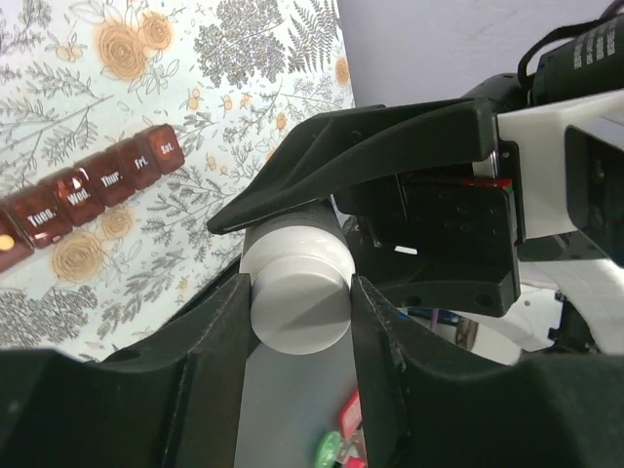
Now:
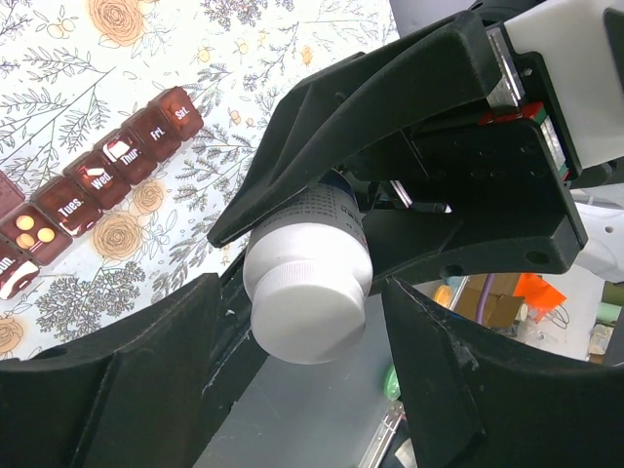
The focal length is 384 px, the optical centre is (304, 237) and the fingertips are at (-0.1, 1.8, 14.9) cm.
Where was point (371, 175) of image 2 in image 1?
[356, 209]
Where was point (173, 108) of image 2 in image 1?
[159, 143]
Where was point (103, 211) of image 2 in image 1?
[73, 227]
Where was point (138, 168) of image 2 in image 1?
[116, 192]
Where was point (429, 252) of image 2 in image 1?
[398, 280]
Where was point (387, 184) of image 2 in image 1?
[364, 221]
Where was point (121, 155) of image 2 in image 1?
[102, 176]
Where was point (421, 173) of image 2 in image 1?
[402, 215]
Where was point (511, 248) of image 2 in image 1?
[465, 288]
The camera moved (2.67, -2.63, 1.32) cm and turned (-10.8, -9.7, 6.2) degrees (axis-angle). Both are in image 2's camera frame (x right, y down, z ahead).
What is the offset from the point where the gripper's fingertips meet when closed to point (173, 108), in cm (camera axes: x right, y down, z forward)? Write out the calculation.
Match in image 1: (159, 143)
Lens distortion: small
Corrected for the turn = (159, 143) rotated by (10.8, 9.7, -6.2) degrees = (210, 82)
Shift in x = 210 - 173 = 37 px
Pixels from centre = 210 - 304 = -94 px
Depth = (focal length · move right - pixels from centre · move ahead) / shift = (384 · 2.67 - (-94) · 1.32) / 37 = (1025.28 - (-124.08)) / 37 = 1149.36 / 37 = 31.1 cm
Right of the camera = (x - centre x) · depth / focal length = (173 - 304) · 31.1 / 384 = -10.6 cm
Down from the camera = (y - centre y) · depth / focal length = (108 - 237) · 31.1 / 384 = -10.4 cm
From the fingertips = (right, down, depth) - fingertips = (-10.6, -10.4, 31.1) - (-0.1, 1.8, 14.9) = (-10.5, -12.2, 16.2) cm
Would closing now pinch that exact spot? no
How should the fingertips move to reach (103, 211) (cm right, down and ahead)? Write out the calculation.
Match in image 1: (73, 227)
Lens distortion: small
Corrected for the turn = (73, 227) rotated by (10.8, 9.7, -6.2) degrees = (148, 177)
Shift in x = 148 - 103 = 45 px
Pixels from centre = 148 - 304 = -156 px
Depth = (focal length · move right - pixels from centre · move ahead) / shift = (384 · 2.67 - (-156) · 1.32) / 45 = (1025.28 - (-205.92)) / 45 = 1231.2 / 45 = 27.4 cm
Right of the camera ≈ -14.5 cm
Down from the camera ≈ -1.9 cm
From the fingertips = (right, down, depth) - fingertips = (-14.5, -1.9, 27.4) - (-0.1, 1.8, 14.9) = (-14.4, -3.7, 12.5) cm
Would closing now pinch that exact spot? no
